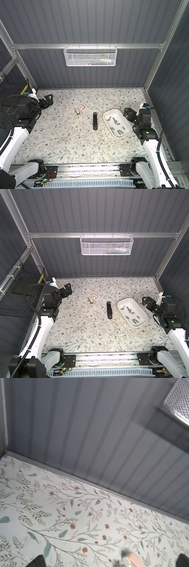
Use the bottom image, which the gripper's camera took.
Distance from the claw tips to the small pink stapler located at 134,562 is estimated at 33.5 cm.
